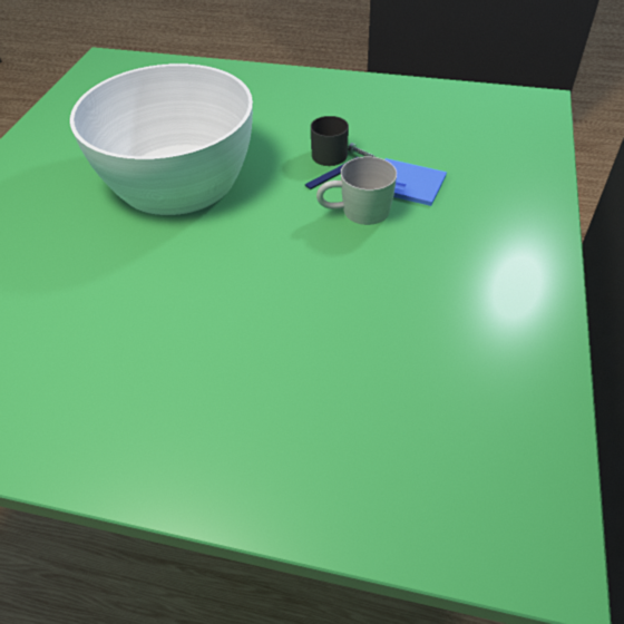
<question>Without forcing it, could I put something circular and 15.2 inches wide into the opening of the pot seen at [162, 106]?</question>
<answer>nope</answer>
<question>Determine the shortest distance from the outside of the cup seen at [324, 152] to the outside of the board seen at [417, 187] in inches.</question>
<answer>2.4</answer>
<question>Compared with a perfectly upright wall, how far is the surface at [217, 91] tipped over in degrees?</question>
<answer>10</answer>
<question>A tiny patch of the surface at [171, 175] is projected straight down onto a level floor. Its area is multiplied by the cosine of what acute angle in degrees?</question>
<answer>81</answer>
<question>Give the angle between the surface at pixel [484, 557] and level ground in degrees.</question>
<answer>0</answer>
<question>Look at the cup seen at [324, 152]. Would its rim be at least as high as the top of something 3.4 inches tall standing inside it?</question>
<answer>nope</answer>
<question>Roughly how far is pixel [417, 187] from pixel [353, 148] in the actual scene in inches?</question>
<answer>5.5</answer>
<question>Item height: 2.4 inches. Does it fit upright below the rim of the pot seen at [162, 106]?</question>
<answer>yep</answer>
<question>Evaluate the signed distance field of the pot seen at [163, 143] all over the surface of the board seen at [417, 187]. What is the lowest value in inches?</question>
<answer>7.5</answer>
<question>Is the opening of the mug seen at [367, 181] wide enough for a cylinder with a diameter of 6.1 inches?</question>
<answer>nope</answer>
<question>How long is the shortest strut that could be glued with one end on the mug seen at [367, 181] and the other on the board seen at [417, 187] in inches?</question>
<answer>0.4</answer>
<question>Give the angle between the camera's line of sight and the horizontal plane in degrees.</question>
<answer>48</answer>
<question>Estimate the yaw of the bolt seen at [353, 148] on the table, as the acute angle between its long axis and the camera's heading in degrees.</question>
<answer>47</answer>
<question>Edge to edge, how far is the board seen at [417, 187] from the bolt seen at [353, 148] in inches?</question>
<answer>0.6</answer>
